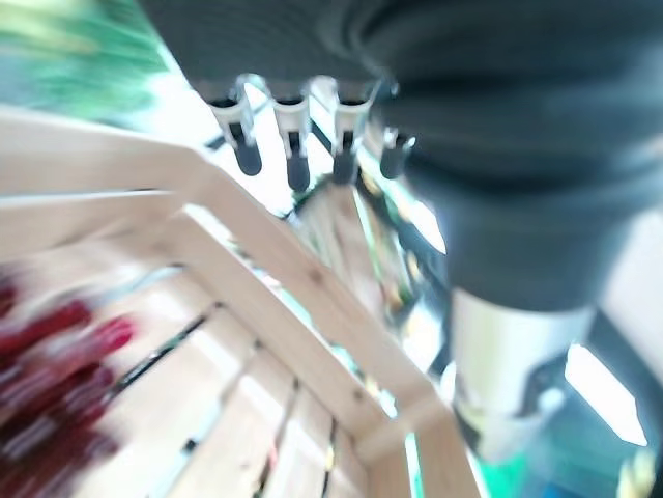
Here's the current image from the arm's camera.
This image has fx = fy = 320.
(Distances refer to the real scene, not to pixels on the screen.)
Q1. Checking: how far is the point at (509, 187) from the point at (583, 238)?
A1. 2 centimetres

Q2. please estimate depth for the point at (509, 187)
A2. 6 centimetres

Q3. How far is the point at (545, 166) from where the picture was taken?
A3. 6 centimetres

